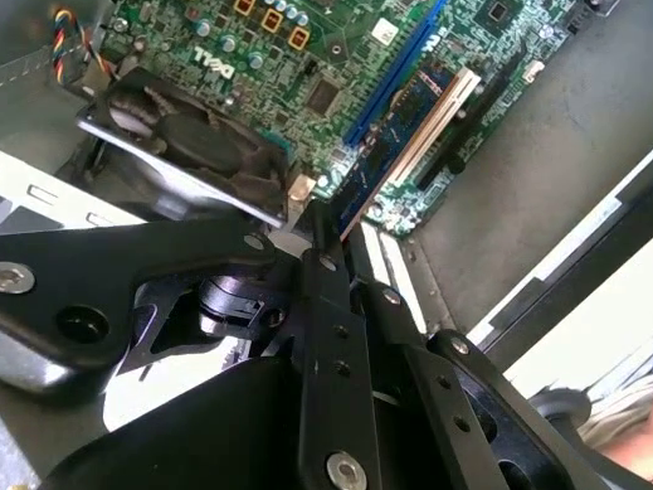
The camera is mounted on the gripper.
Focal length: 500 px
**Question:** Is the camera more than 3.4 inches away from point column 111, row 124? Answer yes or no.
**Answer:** Yes

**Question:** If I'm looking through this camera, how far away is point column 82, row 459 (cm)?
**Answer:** Maybe 5.6 centimeters.

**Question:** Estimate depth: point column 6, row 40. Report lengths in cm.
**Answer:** The camera is 19.5 centimeters from point column 6, row 40.

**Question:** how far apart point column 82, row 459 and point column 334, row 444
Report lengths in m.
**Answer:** 0.031 meters

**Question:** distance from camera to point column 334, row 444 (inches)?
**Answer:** That's 2.6 inches.

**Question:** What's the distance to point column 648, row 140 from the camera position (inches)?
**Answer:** Approximately 9.2 inches.

